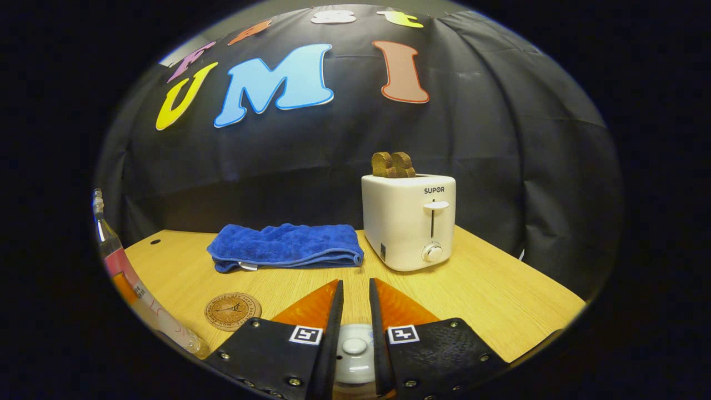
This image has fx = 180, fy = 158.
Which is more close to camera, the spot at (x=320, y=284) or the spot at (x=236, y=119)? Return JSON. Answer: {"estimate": "spot at (x=320, y=284)"}
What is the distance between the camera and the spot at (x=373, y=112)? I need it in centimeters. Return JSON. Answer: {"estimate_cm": 38.8}
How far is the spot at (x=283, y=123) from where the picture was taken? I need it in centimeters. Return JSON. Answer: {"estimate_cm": 35.8}
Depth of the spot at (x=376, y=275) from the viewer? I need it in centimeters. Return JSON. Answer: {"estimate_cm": 25.2}
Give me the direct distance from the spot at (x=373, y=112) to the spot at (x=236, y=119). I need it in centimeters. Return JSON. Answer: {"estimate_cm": 35.8}
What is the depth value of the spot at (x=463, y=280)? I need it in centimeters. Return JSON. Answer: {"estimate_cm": 20.3}
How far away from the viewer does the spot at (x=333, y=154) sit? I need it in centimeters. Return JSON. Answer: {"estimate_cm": 39.3}
